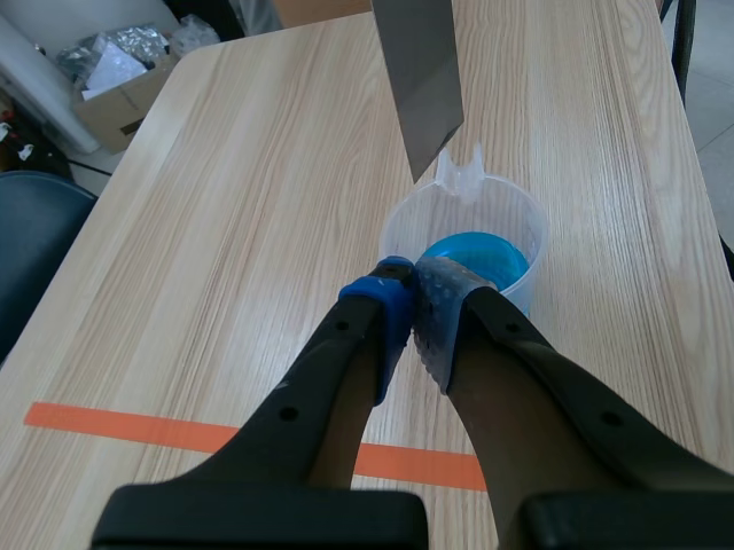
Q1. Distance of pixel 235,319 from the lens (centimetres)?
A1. 38 cm

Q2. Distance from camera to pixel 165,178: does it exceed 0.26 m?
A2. yes

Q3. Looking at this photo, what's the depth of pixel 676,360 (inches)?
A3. 11 in

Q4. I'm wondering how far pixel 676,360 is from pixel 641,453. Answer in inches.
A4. 10 in

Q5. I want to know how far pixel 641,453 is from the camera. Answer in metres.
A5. 0.06 m

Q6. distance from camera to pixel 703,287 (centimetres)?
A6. 29 cm

